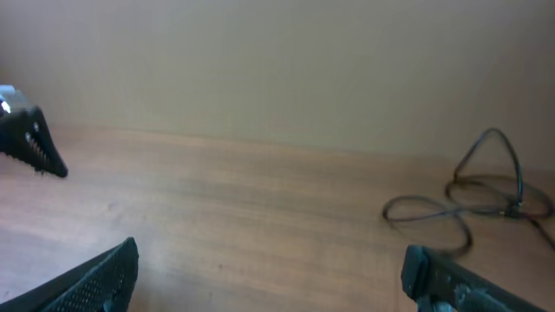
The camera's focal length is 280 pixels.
Q1. how far is the point at (106, 150) from the point at (60, 232) in real life
A1. They're about 29.2 cm apart.

Q2. What's the range from the camera to the point at (366, 12)?
A2. 51.1 cm or so.

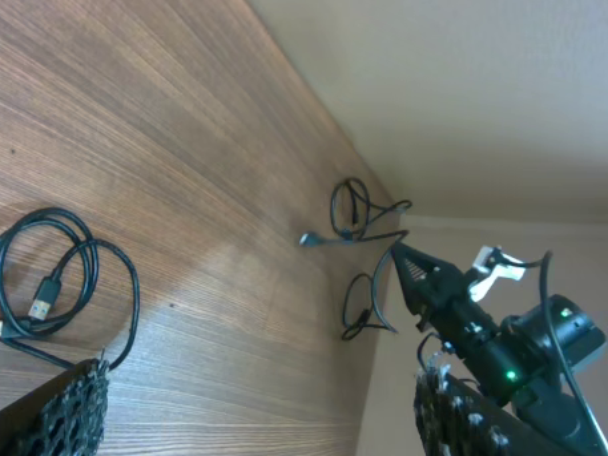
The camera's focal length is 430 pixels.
Q3. how far is the point at (261, 16) from the point at (395, 254) in real life
A3. They're about 35.4 cm apart.

Q4. What's the range from the camera to the point at (490, 73)?
A4. 57.4 cm or so.

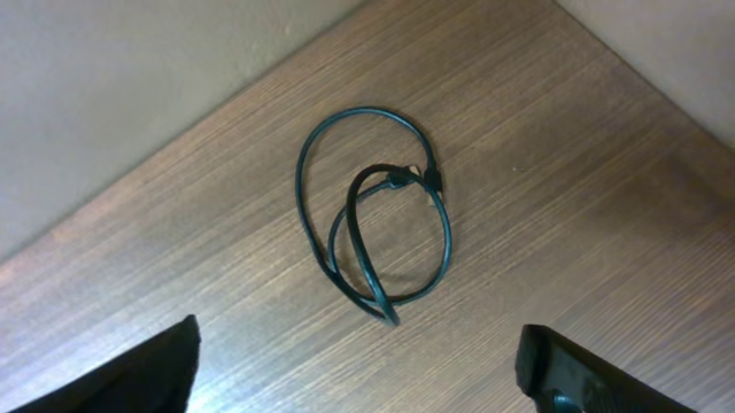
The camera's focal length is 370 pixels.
Q5. how far is the point at (48, 258) from the point at (106, 37) in real life
A5. They're about 22.8 cm apart.

Q6. What's the range from the camera to the point at (48, 258)?
A6. 35.1 cm or so.

